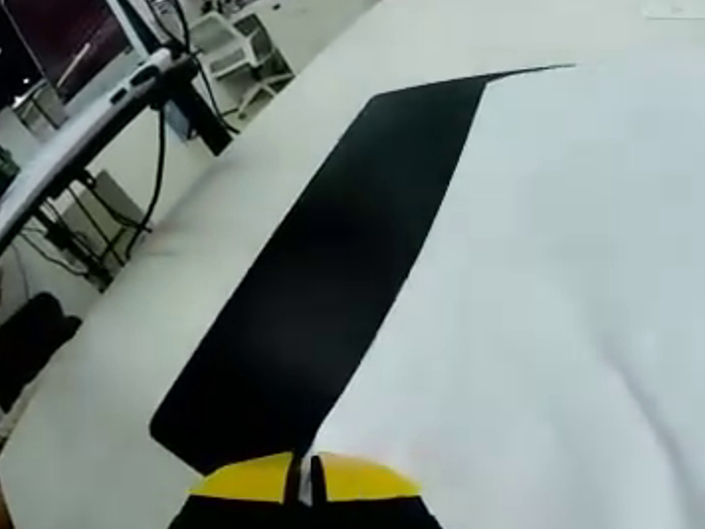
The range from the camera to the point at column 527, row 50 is 12 inches.
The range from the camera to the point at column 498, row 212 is 7 inches.
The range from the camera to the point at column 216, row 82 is 117 inches.
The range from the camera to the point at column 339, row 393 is 6 inches.
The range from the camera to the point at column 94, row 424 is 8 inches.
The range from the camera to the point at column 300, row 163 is 13 inches.
